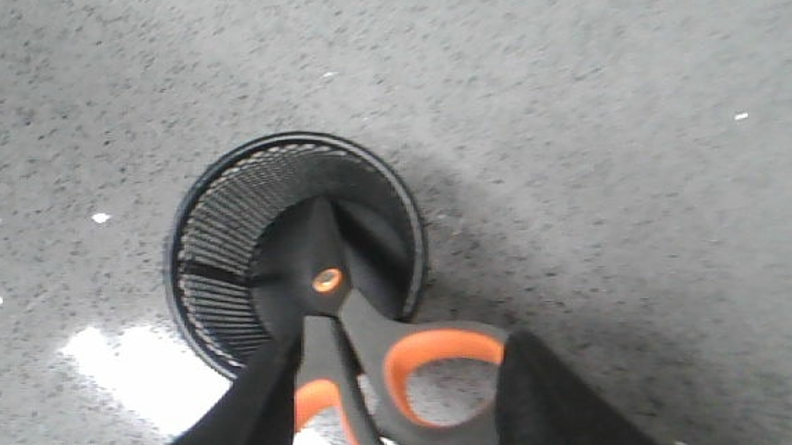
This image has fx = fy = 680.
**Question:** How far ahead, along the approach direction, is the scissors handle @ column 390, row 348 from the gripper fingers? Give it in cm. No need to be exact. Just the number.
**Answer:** 7

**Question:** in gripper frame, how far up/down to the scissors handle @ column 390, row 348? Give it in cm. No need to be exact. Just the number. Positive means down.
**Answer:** 4

